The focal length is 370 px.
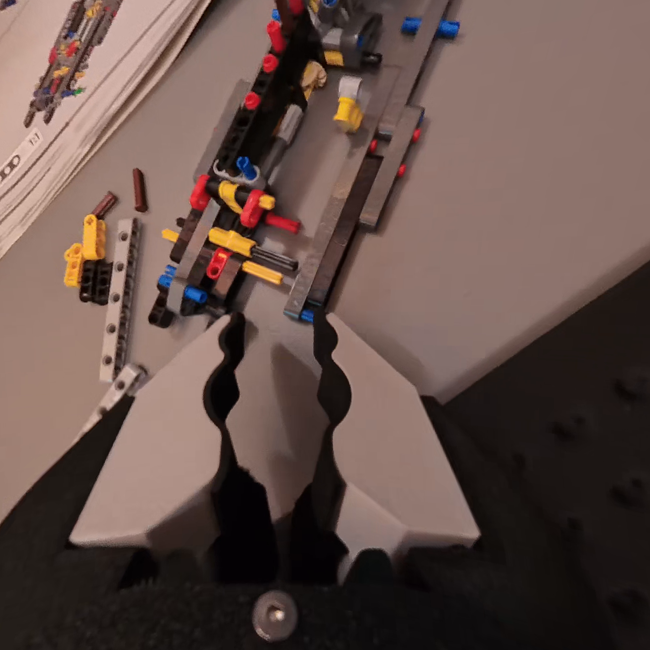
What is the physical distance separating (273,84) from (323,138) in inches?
1.40

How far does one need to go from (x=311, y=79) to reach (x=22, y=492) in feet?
0.827

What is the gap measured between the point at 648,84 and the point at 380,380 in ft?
0.530

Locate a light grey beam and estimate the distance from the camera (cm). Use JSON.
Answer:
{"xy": [121, 296], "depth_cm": 17.7}

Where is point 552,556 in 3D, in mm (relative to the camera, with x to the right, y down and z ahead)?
(37, 39, 62)

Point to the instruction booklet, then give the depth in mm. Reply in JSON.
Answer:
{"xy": [33, 64], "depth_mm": 221}

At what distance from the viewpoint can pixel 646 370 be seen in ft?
0.417

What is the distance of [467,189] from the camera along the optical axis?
0.554ft

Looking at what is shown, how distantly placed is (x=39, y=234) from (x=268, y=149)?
0.144 meters

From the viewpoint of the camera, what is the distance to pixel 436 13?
18.0 cm

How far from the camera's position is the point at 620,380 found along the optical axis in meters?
0.127

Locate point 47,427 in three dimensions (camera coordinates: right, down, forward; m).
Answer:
(-0.151, 0.056, 0.177)

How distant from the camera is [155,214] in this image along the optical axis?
19.2cm

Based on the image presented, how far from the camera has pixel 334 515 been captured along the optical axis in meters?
0.070

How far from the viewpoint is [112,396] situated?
0.545 feet

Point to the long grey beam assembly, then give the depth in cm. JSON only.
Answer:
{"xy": [346, 216], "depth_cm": 16.9}

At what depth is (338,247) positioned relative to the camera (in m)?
0.167
